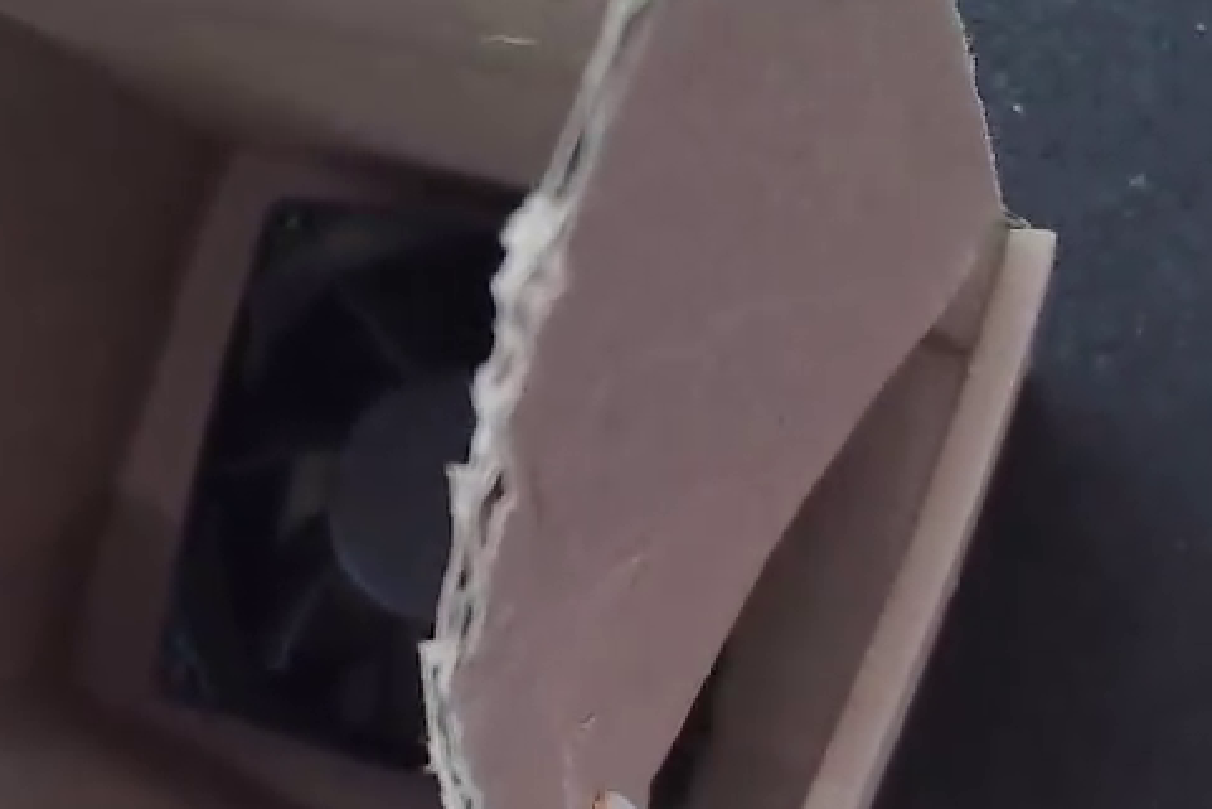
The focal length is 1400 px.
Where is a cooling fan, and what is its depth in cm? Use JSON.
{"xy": [361, 492], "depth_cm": 23.3}
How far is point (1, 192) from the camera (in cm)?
21.9
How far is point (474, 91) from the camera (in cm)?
18.0
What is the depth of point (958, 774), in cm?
23.5
